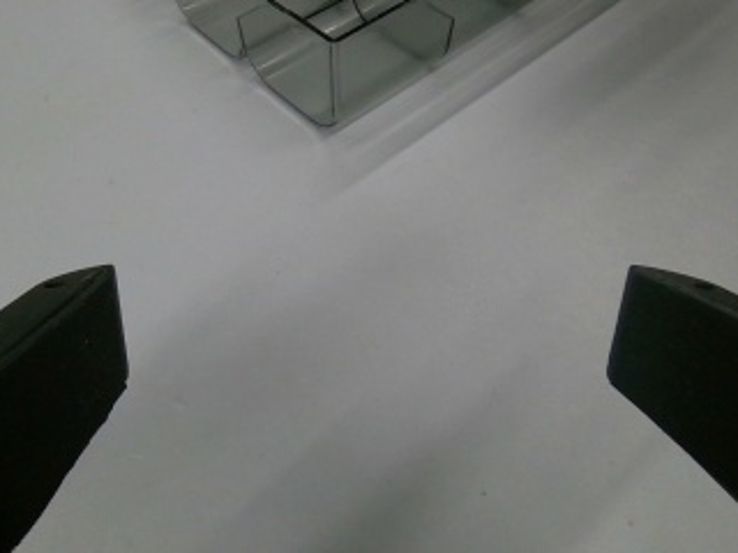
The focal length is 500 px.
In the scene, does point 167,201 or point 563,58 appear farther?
point 563,58

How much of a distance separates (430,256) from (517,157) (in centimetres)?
5.8

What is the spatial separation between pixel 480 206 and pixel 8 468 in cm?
15.7

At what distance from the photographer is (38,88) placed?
0.212 metres

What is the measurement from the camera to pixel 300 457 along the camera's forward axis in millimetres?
136

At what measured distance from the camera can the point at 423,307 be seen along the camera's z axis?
161 mm

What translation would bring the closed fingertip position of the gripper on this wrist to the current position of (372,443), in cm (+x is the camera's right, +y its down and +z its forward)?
(0.0, 4.0, 2.6)

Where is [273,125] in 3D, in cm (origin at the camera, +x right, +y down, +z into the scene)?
(-3.9, -6.2, 20.2)

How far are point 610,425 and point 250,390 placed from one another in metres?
0.102

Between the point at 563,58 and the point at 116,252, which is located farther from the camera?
the point at 563,58

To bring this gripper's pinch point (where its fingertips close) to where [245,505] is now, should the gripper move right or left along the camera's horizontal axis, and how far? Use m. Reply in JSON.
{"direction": "left", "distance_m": 0.034}

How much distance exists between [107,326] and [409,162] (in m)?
0.136

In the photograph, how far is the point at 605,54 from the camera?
226mm

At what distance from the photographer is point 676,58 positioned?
22.4 centimetres

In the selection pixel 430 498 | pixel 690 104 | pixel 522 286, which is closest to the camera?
pixel 430 498

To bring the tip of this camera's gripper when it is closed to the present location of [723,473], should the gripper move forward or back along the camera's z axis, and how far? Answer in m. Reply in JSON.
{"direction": "back", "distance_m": 0.038}

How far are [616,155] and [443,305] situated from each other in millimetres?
95

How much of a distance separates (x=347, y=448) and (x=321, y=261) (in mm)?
62

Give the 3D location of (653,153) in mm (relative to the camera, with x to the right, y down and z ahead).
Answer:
(107, -47, 196)

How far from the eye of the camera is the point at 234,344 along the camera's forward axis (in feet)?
0.501

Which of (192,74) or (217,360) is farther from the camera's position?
(192,74)

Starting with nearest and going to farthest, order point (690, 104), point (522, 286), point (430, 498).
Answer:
point (430, 498)
point (522, 286)
point (690, 104)

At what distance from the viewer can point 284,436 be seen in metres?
0.139

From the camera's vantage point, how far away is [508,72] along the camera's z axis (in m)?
0.219

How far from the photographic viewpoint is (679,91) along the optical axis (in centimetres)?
21.4

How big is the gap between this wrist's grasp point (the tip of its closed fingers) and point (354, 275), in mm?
54

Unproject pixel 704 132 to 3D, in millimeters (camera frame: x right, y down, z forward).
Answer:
(129, -56, 202)
